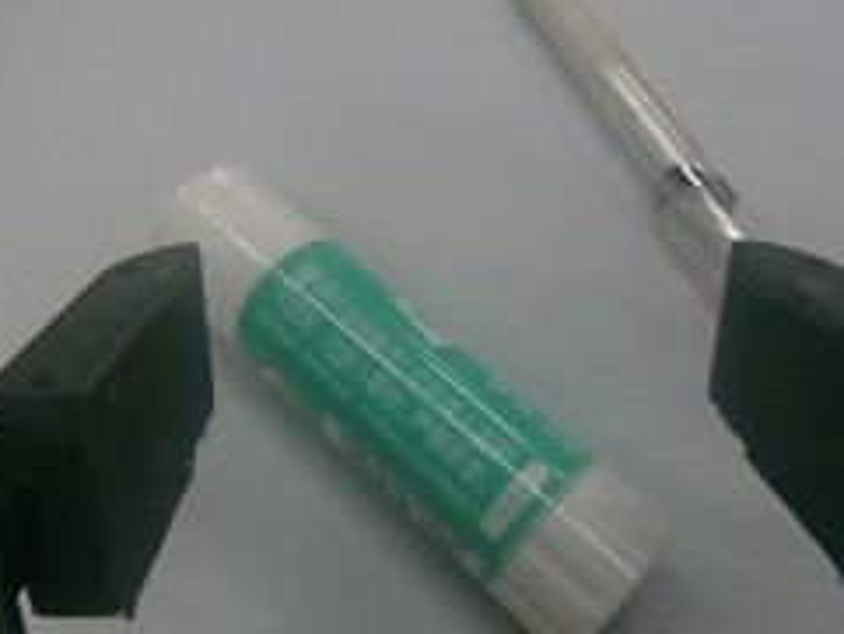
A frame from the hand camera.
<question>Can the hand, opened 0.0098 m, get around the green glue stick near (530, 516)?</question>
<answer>no</answer>
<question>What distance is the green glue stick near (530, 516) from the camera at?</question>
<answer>about 0.103 m</answer>
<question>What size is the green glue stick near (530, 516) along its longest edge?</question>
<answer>about 0.098 m</answer>
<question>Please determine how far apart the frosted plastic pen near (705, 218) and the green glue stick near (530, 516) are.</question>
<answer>about 0.075 m</answer>
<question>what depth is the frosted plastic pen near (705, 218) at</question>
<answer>about 0.147 m</answer>
